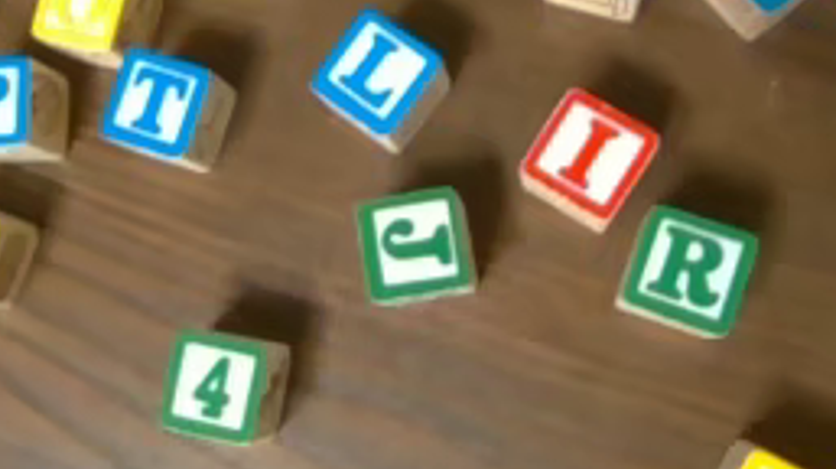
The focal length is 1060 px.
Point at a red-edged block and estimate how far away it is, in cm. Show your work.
Position in the image: (596, 148)
Edges: (559, 205), (617, 111)
Span in the image = √((617 − 559)² + (205 − 111)²) = 110 px
Real span ≈ 3.2 cm
Depth = focal length × real span / span in the image = 1060 × 3.2 / 110 = 30.8 cm
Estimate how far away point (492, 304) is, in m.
0.332
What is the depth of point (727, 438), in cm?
31.1
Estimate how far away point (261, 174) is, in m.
0.355
